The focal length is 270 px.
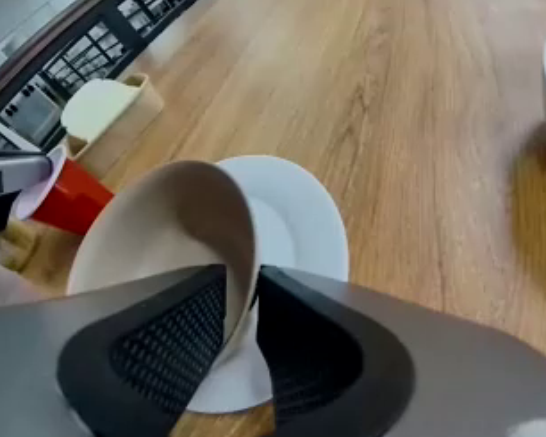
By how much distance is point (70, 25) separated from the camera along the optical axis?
1.577ft

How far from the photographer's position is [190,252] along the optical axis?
0.148 metres

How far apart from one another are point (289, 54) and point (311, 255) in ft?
0.732

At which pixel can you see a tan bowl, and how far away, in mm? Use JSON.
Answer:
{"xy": [157, 223], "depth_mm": 147}

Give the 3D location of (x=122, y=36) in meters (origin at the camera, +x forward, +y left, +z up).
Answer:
(0.621, 0.469, 0.537)

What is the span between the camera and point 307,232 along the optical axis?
15.2 centimetres

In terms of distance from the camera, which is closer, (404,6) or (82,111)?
(404,6)

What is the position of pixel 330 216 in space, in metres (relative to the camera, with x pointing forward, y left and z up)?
(0.145, -0.031, 0.000)

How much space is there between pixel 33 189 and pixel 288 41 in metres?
0.312

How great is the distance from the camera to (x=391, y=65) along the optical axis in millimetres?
184

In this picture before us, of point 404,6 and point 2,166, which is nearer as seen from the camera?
point 2,166

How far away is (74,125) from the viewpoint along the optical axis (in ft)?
0.972

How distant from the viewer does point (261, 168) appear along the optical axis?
17.9 cm

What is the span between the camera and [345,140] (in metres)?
0.175

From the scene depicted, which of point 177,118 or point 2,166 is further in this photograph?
point 177,118

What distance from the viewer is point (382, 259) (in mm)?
134

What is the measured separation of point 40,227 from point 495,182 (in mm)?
490

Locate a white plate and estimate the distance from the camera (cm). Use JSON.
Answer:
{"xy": [295, 209], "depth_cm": 16.0}

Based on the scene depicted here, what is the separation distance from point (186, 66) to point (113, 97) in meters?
0.136
